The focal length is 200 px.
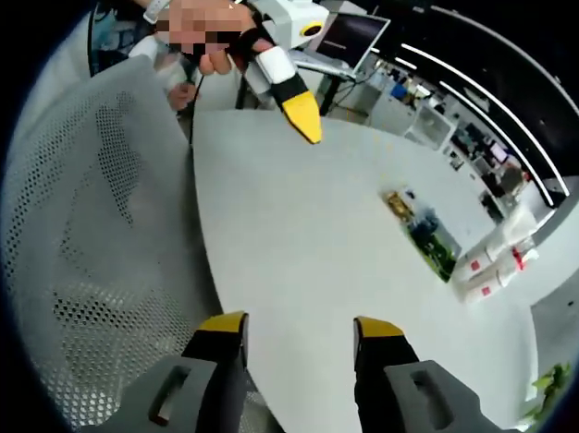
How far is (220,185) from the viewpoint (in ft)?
0.723

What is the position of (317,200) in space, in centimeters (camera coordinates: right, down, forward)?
(3.6, -2.0, 24.8)

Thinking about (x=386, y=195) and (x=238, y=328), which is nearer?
(x=238, y=328)

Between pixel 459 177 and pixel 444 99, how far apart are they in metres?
4.863

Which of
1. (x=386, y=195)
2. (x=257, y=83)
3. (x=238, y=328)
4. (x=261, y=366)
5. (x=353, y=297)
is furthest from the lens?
(x=386, y=195)

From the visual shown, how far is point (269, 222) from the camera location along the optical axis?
0.675 ft

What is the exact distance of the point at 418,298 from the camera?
192 millimetres

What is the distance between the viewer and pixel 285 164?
0.915 ft

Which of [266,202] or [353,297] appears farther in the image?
[266,202]

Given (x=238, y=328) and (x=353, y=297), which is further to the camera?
(x=353, y=297)

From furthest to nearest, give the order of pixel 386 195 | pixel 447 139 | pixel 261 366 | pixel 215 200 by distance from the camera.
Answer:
pixel 447 139 → pixel 386 195 → pixel 215 200 → pixel 261 366

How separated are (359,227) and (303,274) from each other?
0.345 ft

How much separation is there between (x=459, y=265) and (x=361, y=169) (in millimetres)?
250

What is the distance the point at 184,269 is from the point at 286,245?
3.99 inches

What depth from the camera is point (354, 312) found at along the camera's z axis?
0.541 ft

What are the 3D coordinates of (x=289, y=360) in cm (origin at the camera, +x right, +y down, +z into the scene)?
(-0.2, 11.4, 12.5)

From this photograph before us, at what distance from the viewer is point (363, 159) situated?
37.0 centimetres

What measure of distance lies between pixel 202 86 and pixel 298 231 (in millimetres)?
1599

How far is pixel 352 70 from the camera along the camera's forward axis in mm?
437

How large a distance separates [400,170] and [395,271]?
305 mm

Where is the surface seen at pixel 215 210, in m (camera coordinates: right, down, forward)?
(-0.079, -0.007, 0.197)

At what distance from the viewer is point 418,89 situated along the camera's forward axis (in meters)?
3.325

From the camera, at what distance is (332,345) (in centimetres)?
14.0
